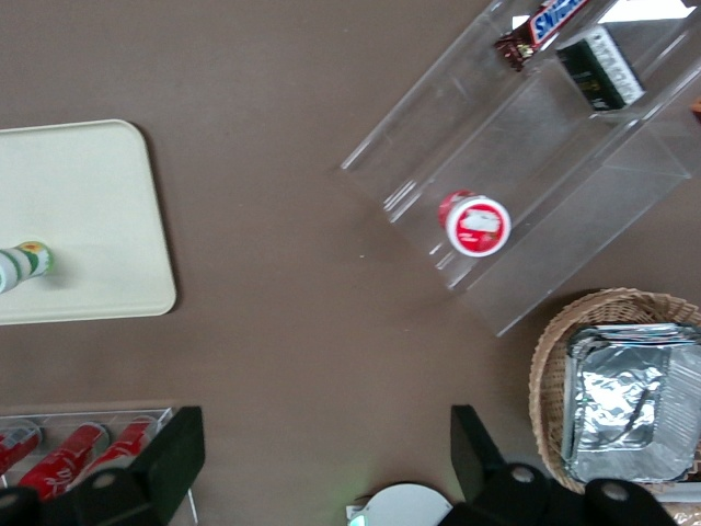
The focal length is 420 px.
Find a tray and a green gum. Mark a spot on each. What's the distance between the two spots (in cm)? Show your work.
Tray: pixel (78, 198), depth ≈ 56.3 cm
Green gum: pixel (21, 266), depth ≈ 53.9 cm
Gap in the image plane ≈ 10.8 cm
Depth gap = 56.3 - 53.9 = 2.4 cm
Distance = sqrt(gap in the image plane^2 + depth gap^2) = sqrt(10.8^2 + 2.4^2) = 11.1 cm
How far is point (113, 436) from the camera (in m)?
0.664
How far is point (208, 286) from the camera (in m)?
0.592
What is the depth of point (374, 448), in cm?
65.5
